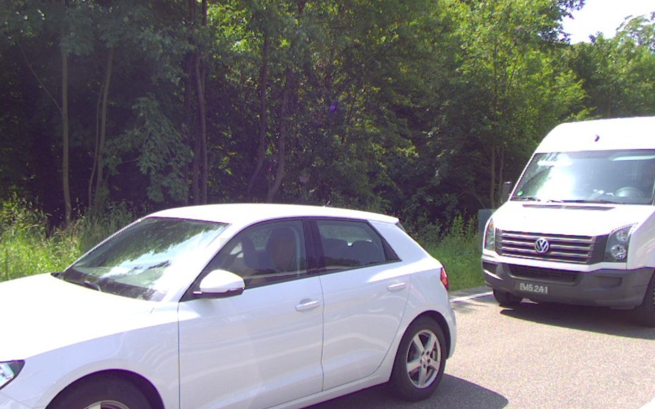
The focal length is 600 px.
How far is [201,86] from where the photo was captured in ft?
61.1

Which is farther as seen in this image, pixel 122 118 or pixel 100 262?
pixel 122 118

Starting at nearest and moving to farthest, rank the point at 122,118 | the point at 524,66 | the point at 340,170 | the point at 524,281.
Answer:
the point at 524,281 → the point at 122,118 → the point at 340,170 → the point at 524,66

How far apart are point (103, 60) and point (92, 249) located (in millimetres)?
11389

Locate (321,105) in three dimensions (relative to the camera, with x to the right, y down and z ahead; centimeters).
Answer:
(-24, -305, 1943)

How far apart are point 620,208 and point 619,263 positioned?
0.73 metres

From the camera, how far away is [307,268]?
516 centimetres

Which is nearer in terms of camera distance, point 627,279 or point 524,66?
point 627,279

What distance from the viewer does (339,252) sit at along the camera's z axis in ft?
16.1

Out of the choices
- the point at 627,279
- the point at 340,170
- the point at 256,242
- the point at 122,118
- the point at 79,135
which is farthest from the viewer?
the point at 340,170

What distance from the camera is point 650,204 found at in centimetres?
768

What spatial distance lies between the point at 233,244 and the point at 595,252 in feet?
16.9

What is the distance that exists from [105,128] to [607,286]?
34.8 ft

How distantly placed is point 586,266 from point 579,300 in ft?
1.84

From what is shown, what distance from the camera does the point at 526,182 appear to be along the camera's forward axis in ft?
29.4

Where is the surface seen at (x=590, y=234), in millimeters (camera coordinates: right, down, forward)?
(2956, 325, 7401)

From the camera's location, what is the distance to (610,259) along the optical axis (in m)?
7.27

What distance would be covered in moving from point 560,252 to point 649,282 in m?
0.93

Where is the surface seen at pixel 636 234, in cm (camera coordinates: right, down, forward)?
(339, 32, 729)

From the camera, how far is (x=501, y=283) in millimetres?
8106

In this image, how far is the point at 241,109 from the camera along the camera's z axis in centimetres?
2299

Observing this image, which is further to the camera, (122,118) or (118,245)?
(122,118)

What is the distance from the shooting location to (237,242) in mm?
3984
